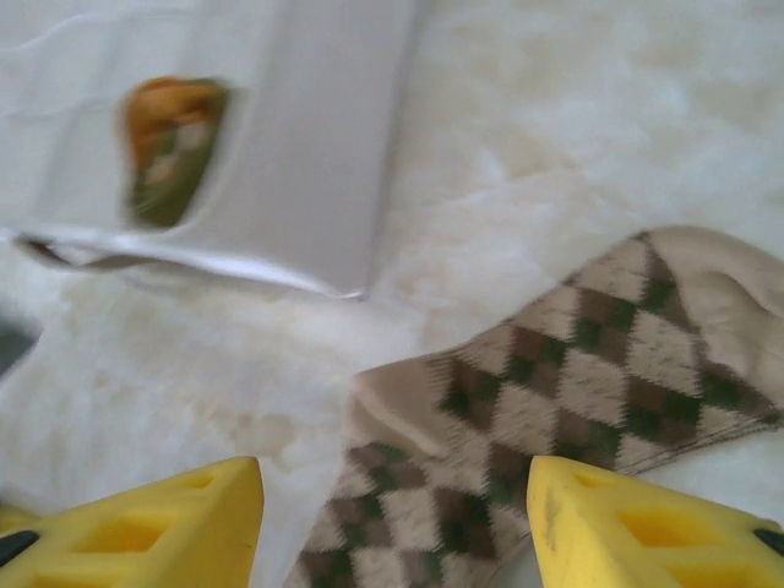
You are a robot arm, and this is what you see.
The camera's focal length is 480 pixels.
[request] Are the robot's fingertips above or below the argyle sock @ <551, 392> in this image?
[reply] below
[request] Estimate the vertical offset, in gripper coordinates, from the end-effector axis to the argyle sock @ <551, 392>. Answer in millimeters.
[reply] 51 mm down
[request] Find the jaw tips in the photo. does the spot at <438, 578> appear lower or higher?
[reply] lower
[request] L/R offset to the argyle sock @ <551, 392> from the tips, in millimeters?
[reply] 67 mm to the right
